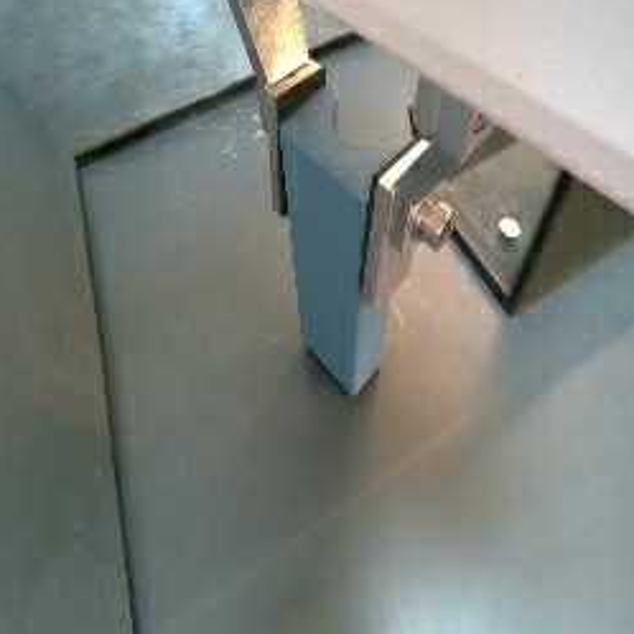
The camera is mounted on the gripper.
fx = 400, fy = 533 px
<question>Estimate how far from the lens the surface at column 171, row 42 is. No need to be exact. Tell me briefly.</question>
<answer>Maybe 296 mm.</answer>
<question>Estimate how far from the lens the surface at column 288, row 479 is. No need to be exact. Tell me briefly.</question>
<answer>I'd estimate 185 mm.</answer>
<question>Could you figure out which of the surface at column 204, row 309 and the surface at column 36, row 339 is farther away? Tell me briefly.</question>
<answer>Farther: the surface at column 204, row 309</answer>
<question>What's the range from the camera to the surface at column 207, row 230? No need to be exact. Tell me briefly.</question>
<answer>About 256 mm from the camera.</answer>
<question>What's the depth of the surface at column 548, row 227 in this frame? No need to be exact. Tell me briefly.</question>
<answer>The surface at column 548, row 227 sits about 175 mm away.</answer>
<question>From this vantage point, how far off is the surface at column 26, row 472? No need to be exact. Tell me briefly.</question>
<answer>About 157 mm from the camera.</answer>
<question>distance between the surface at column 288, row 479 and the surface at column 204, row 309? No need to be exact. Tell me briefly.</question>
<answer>It comes to 91 mm.</answer>
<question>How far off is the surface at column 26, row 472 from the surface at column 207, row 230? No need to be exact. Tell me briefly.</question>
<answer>About 141 mm apart.</answer>
